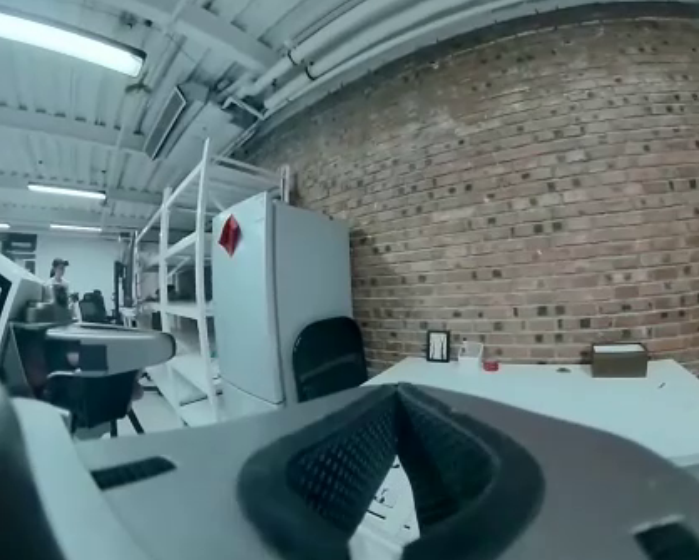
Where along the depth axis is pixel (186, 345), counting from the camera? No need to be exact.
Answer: 2.1 m.
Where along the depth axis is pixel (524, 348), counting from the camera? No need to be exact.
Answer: 0.9 m.
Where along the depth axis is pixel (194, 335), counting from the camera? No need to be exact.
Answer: 2.8 m.
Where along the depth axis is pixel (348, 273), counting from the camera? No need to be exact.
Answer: 1.4 m.
